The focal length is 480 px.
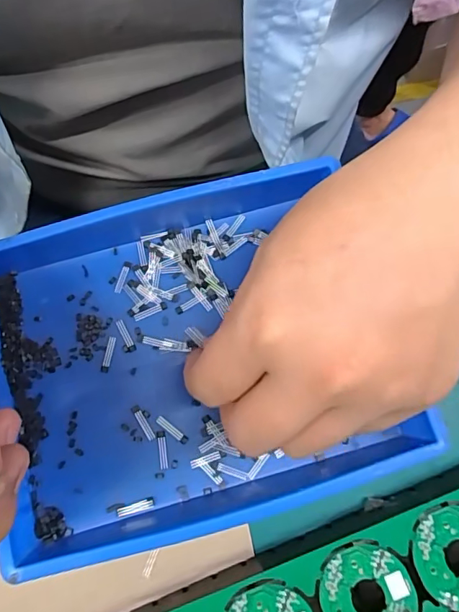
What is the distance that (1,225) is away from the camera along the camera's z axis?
1.241 ft

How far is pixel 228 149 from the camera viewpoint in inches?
12.49

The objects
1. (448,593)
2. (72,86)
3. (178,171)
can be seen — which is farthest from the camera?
(178,171)

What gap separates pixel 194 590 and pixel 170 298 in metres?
0.140

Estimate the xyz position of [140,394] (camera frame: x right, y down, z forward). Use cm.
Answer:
(-4.6, 4.5, 24.4)

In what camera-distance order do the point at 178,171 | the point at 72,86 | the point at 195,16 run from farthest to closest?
the point at 178,171
the point at 72,86
the point at 195,16

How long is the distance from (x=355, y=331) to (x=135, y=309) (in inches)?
5.02

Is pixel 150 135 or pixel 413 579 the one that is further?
pixel 150 135

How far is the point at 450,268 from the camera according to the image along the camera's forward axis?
0.571ft

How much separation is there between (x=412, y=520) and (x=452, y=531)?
0.65 inches

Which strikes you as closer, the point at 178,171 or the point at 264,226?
the point at 264,226

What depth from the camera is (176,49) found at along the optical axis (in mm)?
257

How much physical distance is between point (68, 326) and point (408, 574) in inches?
7.55

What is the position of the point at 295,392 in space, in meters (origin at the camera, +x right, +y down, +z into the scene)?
(0.022, 0.030, 0.171)

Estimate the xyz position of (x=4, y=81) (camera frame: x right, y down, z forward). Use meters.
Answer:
(-0.129, -0.129, 0.255)

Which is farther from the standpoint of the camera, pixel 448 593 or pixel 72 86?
pixel 72 86

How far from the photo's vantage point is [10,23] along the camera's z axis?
8.65 inches

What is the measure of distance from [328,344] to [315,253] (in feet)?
0.107

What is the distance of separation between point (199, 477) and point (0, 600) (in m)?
0.111

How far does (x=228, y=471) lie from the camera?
0.242 m

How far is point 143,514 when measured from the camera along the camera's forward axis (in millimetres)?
234

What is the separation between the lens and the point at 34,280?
25.3 cm

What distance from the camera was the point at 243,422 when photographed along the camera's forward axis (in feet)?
0.622
